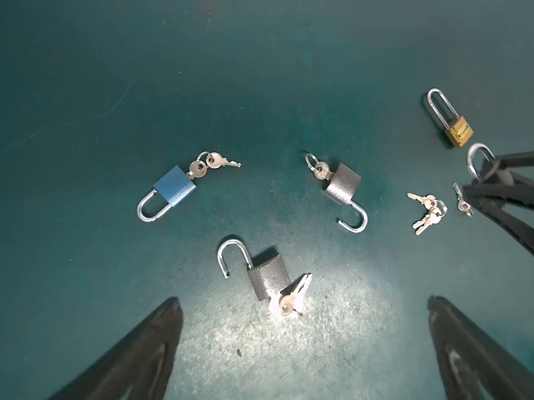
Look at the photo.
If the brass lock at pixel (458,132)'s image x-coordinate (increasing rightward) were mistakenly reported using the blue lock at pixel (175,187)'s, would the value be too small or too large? too small
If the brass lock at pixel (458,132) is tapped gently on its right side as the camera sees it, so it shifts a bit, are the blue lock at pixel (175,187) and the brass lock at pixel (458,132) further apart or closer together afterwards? closer together
